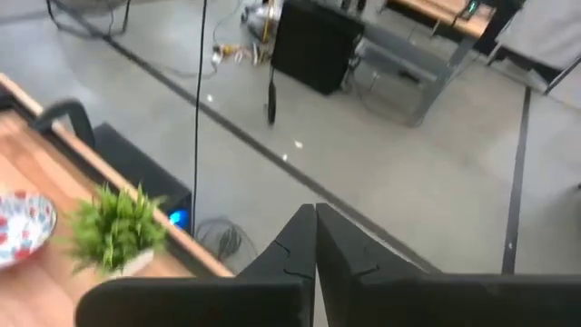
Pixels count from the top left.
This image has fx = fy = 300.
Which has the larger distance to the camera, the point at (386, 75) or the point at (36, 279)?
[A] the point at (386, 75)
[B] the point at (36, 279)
A
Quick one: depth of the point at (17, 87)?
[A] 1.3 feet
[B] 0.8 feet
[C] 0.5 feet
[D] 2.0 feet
D
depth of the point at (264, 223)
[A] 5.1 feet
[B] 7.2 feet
A
